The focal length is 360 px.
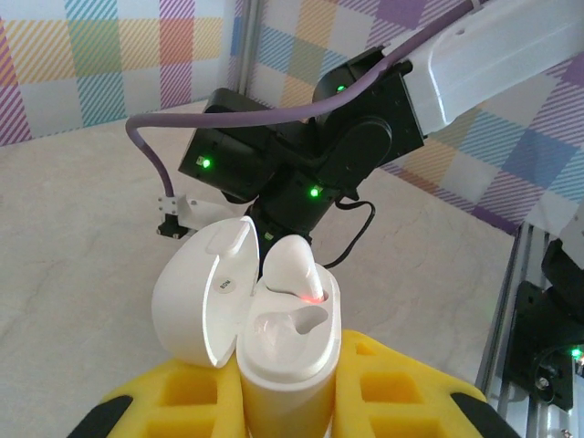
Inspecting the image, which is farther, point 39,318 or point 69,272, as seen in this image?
point 69,272

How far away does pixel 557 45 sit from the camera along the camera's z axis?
0.712 feet

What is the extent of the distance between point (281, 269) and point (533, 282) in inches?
24.46

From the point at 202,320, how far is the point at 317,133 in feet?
0.70

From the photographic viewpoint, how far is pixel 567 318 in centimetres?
41.3

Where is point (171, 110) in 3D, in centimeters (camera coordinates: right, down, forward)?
(-24.7, -23.3, 76.2)

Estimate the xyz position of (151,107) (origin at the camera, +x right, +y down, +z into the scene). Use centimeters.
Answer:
(-28.9, -24.0, 75.8)

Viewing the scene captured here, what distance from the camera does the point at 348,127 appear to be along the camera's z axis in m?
0.23

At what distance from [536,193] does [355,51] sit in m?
0.46

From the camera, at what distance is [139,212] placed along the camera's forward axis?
0.49 m

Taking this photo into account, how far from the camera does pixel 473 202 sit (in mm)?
755

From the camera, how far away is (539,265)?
60.3cm

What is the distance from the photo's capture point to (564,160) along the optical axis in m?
0.64

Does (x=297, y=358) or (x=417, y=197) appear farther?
(x=417, y=197)

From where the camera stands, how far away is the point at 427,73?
21.9cm

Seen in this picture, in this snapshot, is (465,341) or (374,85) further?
(465,341)

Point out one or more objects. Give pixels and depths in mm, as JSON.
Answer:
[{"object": "lid", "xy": [199, 292], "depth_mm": 63}, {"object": "white charging case", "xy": [285, 365], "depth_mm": 65}]

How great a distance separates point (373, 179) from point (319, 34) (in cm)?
35.9
